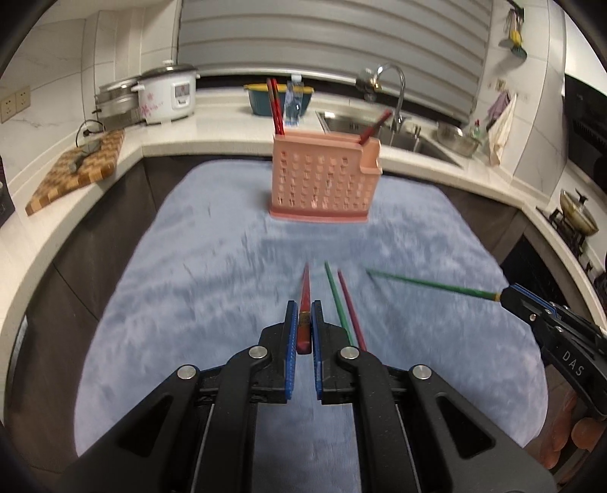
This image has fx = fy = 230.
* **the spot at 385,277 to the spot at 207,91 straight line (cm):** 120.5
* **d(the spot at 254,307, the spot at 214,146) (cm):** 48.5
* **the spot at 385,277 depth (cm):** 32.7
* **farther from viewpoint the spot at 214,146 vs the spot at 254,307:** spot at 214,146
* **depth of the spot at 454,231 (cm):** 44.7
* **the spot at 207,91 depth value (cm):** 93.2
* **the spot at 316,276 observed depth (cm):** 31.8
